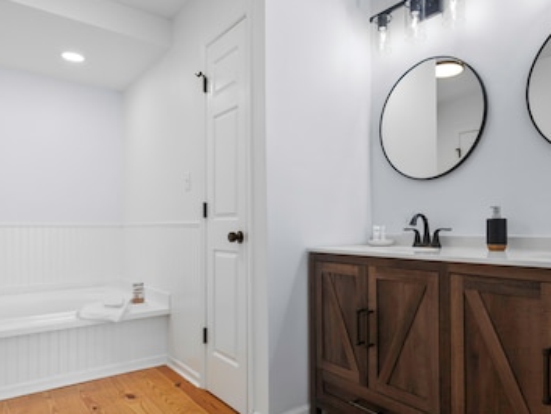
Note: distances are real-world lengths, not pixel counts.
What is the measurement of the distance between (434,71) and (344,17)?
0.62 m

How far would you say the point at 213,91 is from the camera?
2502 mm

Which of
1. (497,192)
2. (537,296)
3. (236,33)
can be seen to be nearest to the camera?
(537,296)

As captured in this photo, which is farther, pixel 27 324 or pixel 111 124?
pixel 111 124

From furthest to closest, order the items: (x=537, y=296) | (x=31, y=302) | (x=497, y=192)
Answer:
1. (x=31, y=302)
2. (x=497, y=192)
3. (x=537, y=296)

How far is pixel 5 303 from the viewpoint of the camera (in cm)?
331

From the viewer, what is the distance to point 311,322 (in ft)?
6.79

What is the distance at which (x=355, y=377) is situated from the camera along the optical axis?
1780 mm

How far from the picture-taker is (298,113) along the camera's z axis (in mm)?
2106

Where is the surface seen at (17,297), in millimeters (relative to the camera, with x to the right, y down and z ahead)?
(-2155, 778, 3574)

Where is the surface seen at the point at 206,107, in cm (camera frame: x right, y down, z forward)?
(-41, -60, 256)

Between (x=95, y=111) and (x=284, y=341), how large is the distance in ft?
10.4

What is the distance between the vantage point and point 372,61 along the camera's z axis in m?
2.44

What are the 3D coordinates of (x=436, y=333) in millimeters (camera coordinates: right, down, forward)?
(597, 468, 1435)

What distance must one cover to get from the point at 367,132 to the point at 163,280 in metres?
1.88

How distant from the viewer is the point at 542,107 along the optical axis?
1638 mm

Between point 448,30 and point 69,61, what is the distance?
292cm

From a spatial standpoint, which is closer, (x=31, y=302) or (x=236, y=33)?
(x=236, y=33)

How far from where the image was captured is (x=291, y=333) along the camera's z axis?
2017 millimetres

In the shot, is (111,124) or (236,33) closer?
(236,33)

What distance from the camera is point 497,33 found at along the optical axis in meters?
1.83

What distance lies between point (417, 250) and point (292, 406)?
100 centimetres

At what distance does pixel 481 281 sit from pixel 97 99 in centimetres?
390
